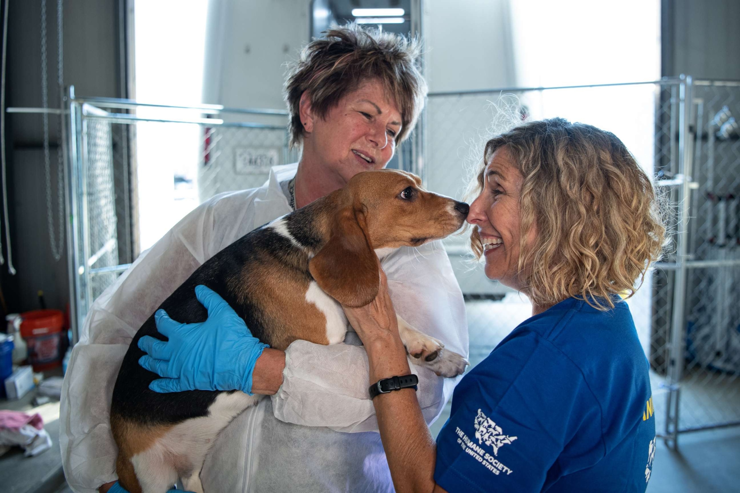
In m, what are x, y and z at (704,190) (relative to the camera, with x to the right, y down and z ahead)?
(3.71, -0.63, 5.05)

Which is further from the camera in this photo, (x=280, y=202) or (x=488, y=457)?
(x=280, y=202)

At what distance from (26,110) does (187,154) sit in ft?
4.96

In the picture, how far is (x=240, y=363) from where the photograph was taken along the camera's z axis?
1.38 m

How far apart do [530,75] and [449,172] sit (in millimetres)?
1373

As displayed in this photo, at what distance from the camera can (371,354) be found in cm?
132

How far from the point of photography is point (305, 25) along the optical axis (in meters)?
5.55

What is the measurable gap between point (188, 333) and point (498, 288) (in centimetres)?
427

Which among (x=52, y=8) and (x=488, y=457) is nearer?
(x=488, y=457)

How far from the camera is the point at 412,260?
1744 mm

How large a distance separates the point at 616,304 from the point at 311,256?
3.05ft

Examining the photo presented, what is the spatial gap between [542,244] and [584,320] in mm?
251

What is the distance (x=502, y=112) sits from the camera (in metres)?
1.70

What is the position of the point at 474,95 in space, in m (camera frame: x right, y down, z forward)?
(1.07, -1.54, 4.64)

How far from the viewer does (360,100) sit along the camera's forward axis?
1788 mm

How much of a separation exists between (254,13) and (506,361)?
5601mm

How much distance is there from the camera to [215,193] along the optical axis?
535 cm

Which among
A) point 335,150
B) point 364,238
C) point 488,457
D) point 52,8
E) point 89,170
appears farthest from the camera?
point 52,8

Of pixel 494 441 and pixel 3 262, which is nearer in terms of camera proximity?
pixel 494 441

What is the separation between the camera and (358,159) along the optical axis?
1839 millimetres

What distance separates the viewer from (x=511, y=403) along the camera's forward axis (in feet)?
3.34

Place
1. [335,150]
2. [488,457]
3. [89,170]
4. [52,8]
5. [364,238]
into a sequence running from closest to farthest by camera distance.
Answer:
[488,457] → [364,238] → [335,150] → [89,170] → [52,8]

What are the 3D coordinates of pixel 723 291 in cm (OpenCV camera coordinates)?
(359, 46, 462)
